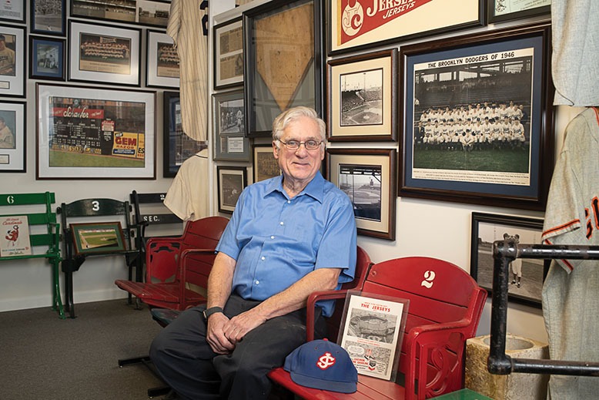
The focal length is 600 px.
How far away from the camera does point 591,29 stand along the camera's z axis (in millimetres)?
1622

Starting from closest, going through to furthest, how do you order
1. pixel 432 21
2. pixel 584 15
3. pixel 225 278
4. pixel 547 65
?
pixel 584 15
pixel 547 65
pixel 432 21
pixel 225 278

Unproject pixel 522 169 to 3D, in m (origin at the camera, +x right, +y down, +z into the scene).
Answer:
(0.74, -0.10, 1.99)

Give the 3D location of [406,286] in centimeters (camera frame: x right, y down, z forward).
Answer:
(41, 33, 230)

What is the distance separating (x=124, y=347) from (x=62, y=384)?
0.67m

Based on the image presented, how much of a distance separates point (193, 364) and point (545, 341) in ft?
4.51

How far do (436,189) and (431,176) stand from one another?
55 millimetres

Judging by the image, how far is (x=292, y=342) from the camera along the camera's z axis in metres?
2.28

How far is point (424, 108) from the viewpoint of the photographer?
2332 millimetres

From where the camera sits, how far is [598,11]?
161 centimetres

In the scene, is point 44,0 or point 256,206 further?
point 44,0

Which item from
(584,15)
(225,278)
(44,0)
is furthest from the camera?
(44,0)

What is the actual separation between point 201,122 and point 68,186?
5.97ft

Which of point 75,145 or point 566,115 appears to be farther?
point 75,145

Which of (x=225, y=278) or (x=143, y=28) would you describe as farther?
(x=143, y=28)

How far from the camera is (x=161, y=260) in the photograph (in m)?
3.83

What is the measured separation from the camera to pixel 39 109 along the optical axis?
199 inches

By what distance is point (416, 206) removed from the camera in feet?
8.01

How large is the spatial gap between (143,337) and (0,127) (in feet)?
7.09

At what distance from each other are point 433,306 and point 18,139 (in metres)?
4.09

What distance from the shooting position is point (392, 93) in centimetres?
248

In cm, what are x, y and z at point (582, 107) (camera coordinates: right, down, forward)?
(82, -27, 172)

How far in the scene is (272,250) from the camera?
259cm
